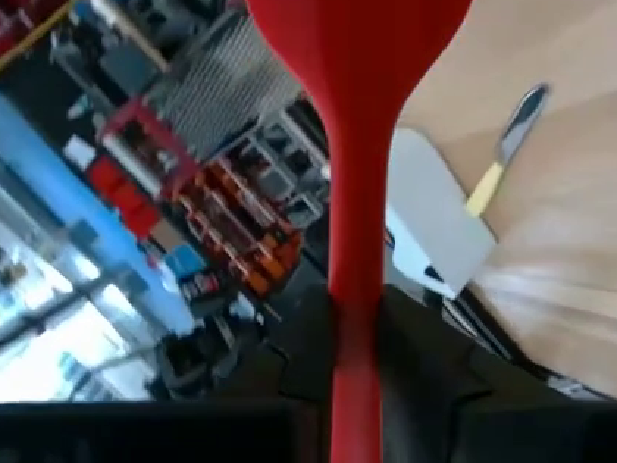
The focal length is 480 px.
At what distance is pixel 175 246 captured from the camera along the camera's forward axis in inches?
89.82

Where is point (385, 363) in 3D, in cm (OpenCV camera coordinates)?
(1.4, 2.4, 8.7)

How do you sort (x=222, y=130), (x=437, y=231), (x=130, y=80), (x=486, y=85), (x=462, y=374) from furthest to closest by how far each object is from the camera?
1. (x=130, y=80)
2. (x=222, y=130)
3. (x=437, y=231)
4. (x=486, y=85)
5. (x=462, y=374)

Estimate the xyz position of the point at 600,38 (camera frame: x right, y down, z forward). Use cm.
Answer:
(16.1, -10.6, 26.0)

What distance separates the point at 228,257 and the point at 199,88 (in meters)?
1.918

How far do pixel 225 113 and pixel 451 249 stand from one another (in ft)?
1.023

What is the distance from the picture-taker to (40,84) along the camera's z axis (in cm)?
276.4

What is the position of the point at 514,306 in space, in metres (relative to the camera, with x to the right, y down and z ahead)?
(0.294, 0.107, 0.679)

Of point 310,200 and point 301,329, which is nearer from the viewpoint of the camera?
point 301,329

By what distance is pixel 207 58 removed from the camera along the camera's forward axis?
561mm

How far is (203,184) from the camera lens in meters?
2.306

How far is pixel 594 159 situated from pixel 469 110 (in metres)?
0.111

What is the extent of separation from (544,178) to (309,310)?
373 millimetres

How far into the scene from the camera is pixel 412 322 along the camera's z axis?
0.082 meters

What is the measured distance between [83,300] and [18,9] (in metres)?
2.164

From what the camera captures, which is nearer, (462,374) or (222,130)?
(462,374)

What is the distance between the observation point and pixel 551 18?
275 millimetres

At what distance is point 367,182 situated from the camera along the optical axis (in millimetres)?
85

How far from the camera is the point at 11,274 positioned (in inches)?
127.38

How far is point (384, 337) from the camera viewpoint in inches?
3.41

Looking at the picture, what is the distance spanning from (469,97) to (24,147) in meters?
3.545

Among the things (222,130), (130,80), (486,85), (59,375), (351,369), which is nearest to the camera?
(351,369)

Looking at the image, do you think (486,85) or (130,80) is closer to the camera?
(486,85)
